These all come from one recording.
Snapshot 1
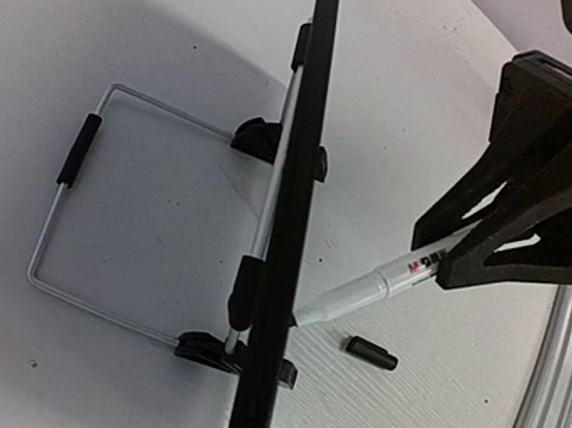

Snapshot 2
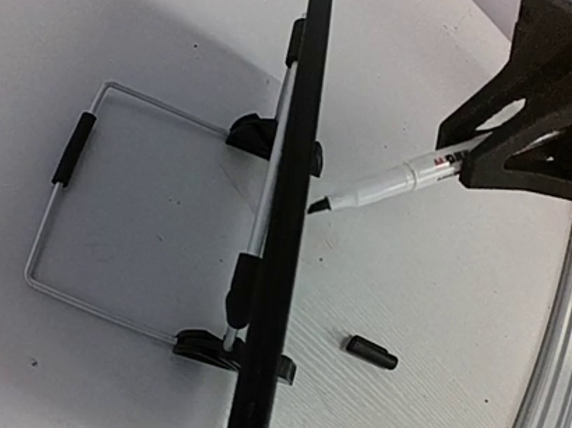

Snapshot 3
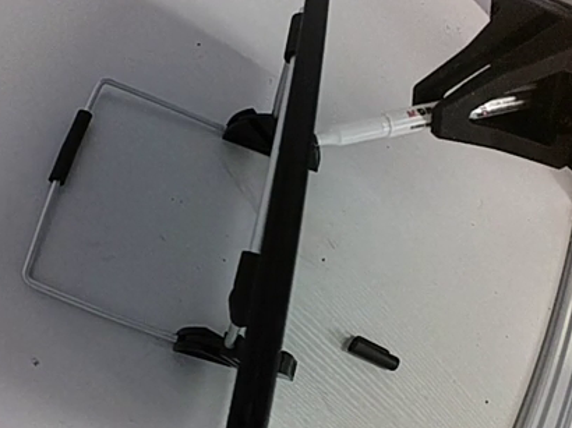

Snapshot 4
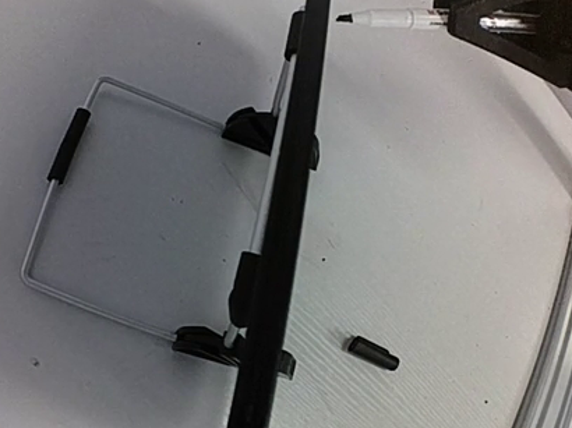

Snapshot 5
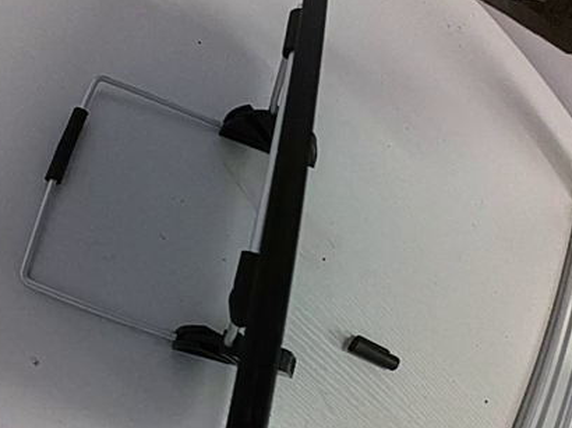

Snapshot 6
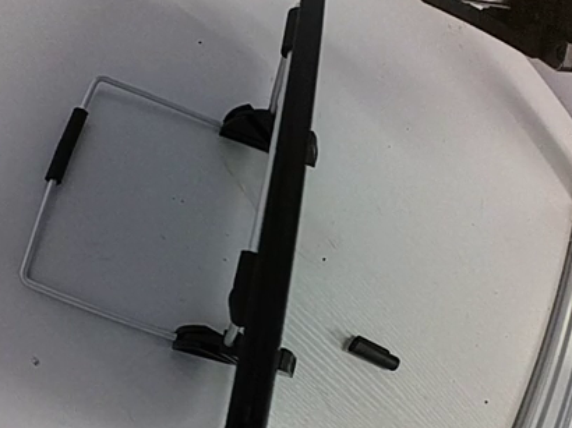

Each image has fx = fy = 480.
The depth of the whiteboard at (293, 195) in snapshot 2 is 7.9 cm.
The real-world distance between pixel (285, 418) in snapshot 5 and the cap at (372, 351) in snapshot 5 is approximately 8.2 cm.
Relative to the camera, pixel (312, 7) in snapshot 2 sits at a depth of 10.6 cm.
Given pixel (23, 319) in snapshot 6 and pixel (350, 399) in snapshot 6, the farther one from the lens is pixel (350, 399) in snapshot 6.
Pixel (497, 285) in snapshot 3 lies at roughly 43.5 cm from the camera.
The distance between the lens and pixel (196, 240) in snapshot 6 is 30.5 cm.
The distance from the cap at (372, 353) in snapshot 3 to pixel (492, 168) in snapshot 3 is 28.6 cm.
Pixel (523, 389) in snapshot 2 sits 40.3 cm from the camera.
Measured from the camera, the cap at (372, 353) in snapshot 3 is 32.6 cm away.
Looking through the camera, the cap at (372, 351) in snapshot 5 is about 32.9 cm away.
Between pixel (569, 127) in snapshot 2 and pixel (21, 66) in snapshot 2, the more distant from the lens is pixel (21, 66) in snapshot 2.
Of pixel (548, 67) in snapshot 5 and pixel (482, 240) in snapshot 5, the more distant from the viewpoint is pixel (548, 67) in snapshot 5.
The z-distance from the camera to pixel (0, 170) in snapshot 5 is 25.8 cm.
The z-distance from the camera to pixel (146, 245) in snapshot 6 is 28.7 cm.
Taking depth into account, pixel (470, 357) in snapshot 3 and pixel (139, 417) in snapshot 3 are 28.3 cm apart.
